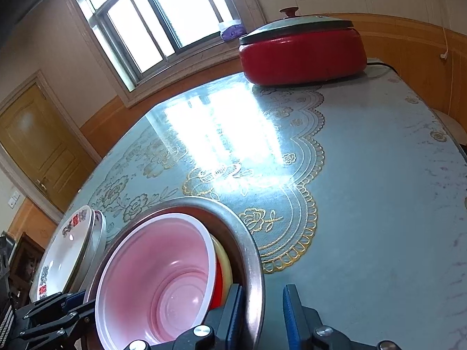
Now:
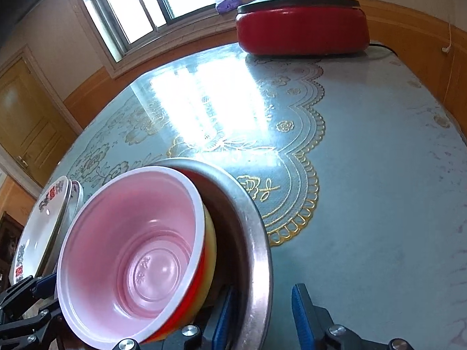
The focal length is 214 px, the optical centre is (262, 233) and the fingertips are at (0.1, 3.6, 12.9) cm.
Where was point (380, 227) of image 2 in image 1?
[374, 248]
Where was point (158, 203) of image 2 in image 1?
[179, 245]
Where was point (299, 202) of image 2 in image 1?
[299, 231]
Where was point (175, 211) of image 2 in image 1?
[193, 250]
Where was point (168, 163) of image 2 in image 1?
[183, 202]
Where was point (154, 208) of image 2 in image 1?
[176, 249]
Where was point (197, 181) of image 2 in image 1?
[208, 220]
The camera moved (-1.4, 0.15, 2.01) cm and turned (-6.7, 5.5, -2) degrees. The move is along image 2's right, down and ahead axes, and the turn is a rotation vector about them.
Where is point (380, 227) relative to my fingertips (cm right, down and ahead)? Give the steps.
Match in image 1: (374, 248)
Lens distortion: large, but it has little effect on this depth
With the camera's turn undone = (374, 248) rotated by (6.7, -5.5, 2) degrees = (349, 226)
Parallax in x = 349 − 380 = -31 px
Pixels from centre = 349 − 262 = 87 px
Depth = (focal length × move right − pixels from centre × move ahead) ÷ parallax = (214 × (-1.4) − 87 × 2.01) ÷ (-31) = (-299.6 − 174.87) ÷ (-31) = -474.47 ÷ (-31) = 15.3 cm
Right of the camera ≈ 9.4 cm
Down from the camera ≈ -0.5 cm
From the fingertips = (right, down, depth) − fingertips = (9.4, -0.5, 15.3) − (0.1, 3.6, 12.9) = (9.3, -4.1, 2.4) cm
Between the fingers? no
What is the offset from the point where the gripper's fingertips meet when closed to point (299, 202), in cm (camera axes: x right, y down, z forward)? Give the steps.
Match in image 1: (299, 231)
Lens distortion: small
With the camera's turn undone = (299, 231) rotated by (6.7, -5.5, 2) degrees = (279, 207)
Parallax in x = 279 − 299 = -20 px
Pixels from centre = 279 − 262 = 17 px
Depth = (focal length × move right − pixels from centre × move ahead) ÷ parallax = (214 × (-1.4) − 17 × 2.01) ÷ (-20) = (-299.6 − 34.17) ÷ (-20) = -333.77 ÷ (-20) = 16.7 cm
Right of the camera = (x − centre x) × depth ÷ focal length = (299 − 262) × 16.7 ÷ 214 = 2.9 cm
Down from the camera = (y − centre y) × depth ÷ focal length = (202 − 233) × 16.7 ÷ 214 = -2.4 cm
From the fingertips = (right, down, depth) − fingertips = (2.9, -2.4, 16.7) − (0.1, 3.6, 12.9) = (2.8, -6.0, 3.8) cm
Between the fingers? no
